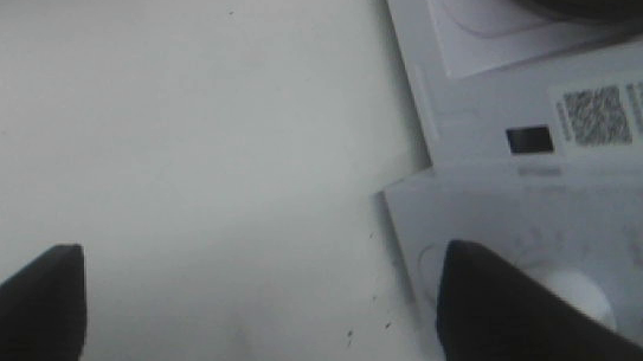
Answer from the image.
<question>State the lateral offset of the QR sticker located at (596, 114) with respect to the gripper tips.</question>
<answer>right: 10.7 cm</answer>
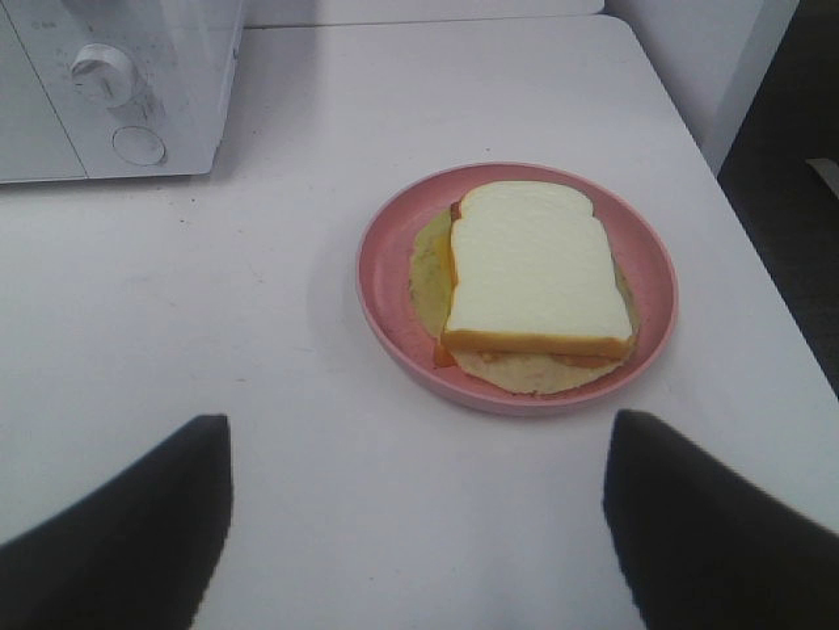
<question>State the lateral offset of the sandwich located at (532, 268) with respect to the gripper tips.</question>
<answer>right: 7.5 cm</answer>
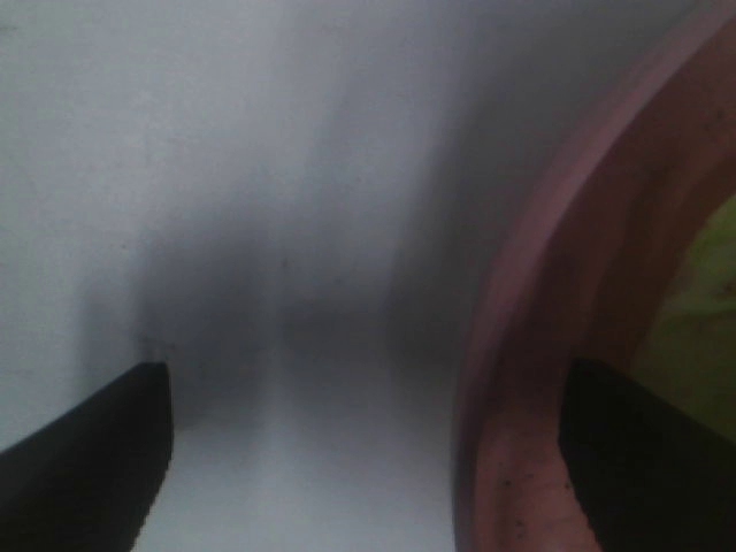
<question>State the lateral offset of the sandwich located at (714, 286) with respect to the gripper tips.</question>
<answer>right: 6.6 cm</answer>
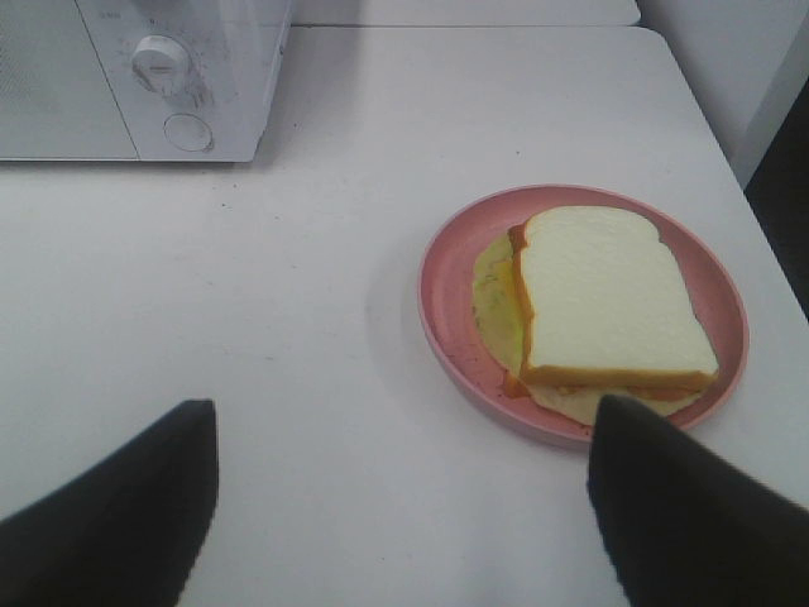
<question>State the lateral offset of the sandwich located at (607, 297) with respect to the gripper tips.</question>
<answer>right: 12.9 cm</answer>
